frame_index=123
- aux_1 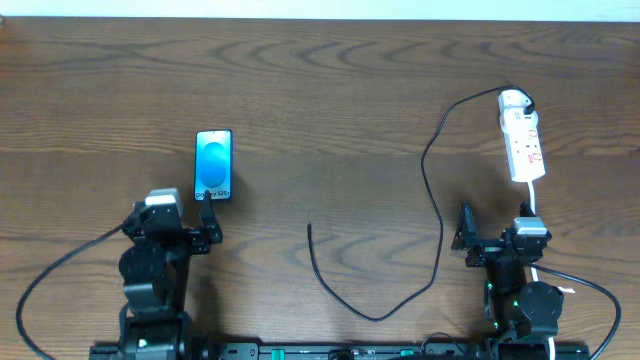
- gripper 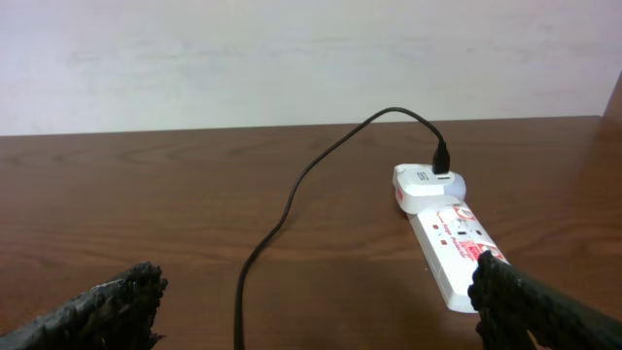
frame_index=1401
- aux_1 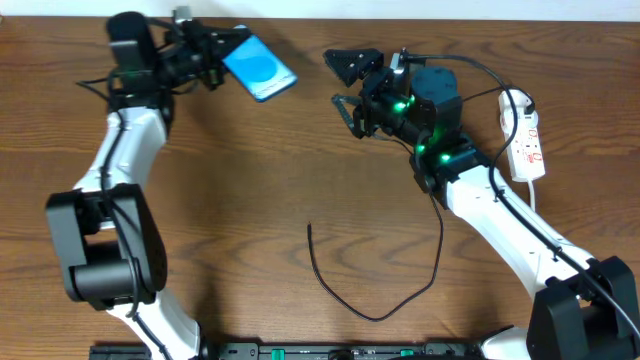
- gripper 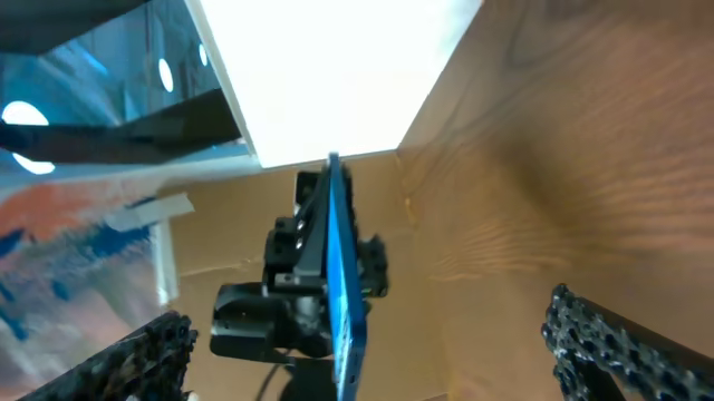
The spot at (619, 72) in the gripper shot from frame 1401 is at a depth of 30 cm.
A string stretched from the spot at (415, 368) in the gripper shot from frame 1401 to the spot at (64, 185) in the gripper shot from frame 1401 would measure 92 cm.
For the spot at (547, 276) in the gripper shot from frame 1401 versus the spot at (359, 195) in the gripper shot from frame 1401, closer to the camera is the spot at (547, 276) in the gripper shot from frame 1401.
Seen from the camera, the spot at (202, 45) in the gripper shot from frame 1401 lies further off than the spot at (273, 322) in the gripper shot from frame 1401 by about 18 cm.
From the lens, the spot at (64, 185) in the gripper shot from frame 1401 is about 83 cm away.
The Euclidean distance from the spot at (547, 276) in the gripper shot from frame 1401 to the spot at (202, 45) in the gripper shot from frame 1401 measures 54 cm.
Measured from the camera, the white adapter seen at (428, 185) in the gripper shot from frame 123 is 33 cm away.
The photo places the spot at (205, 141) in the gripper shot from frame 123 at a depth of 57 cm.
